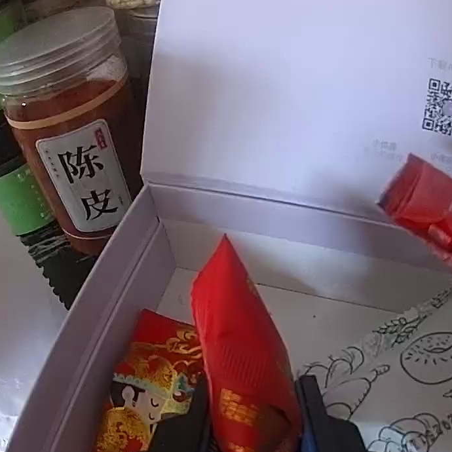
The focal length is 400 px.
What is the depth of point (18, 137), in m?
0.15
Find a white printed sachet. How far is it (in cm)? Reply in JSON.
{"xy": [428, 401], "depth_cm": 11.6}
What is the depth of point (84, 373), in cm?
13.3
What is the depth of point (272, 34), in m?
0.12
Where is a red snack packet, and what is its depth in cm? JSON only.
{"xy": [245, 359], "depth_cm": 9.2}
